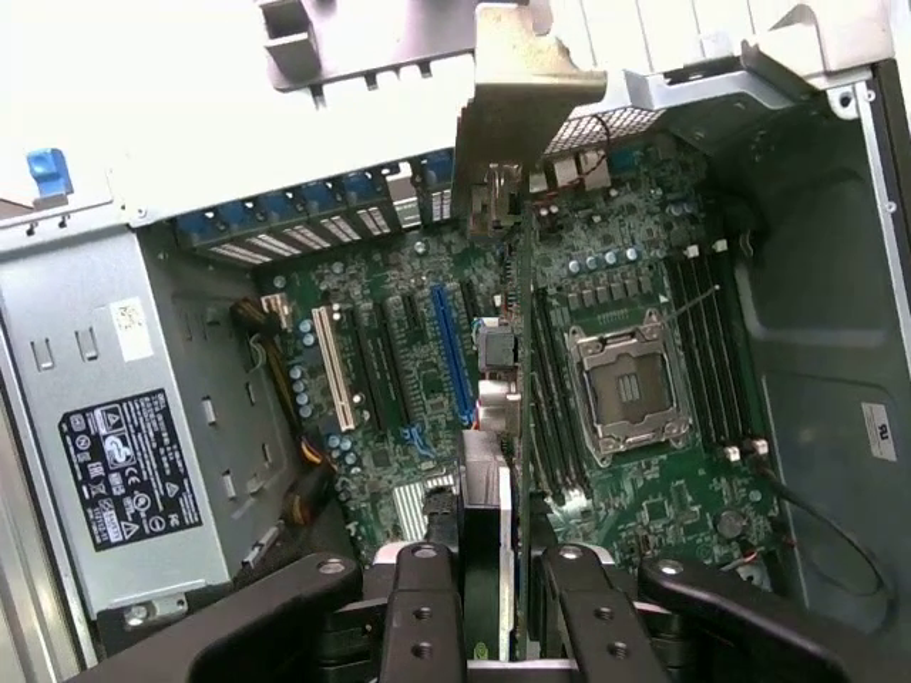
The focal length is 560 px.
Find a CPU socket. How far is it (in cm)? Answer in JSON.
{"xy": [624, 370], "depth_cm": 39.6}
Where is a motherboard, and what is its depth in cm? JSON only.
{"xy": [644, 401], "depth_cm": 39.7}
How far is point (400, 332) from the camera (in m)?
0.39
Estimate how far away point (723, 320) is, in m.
0.40
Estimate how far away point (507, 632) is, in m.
0.12
